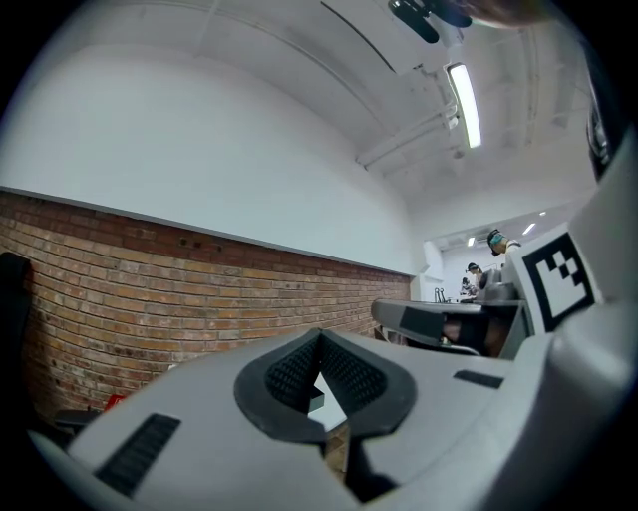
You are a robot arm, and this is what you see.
**Question:** Tell me which of the spot at pixel x=396, y=160 and the spot at pixel x=325, y=117 is more distant from the lens.
1: the spot at pixel x=396, y=160
2: the spot at pixel x=325, y=117
**Answer:** 1: the spot at pixel x=396, y=160

**Question:** I need to know which is nearer the camera, the spot at pixel x=228, y=185 or the spot at pixel x=313, y=267.
1: the spot at pixel x=313, y=267
2: the spot at pixel x=228, y=185
**Answer:** 2: the spot at pixel x=228, y=185

**Question:** How do the spot at pixel x=300, y=333 and the spot at pixel x=356, y=252 compare, which is closer to the camera?
1: the spot at pixel x=356, y=252
2: the spot at pixel x=300, y=333
**Answer:** 2: the spot at pixel x=300, y=333

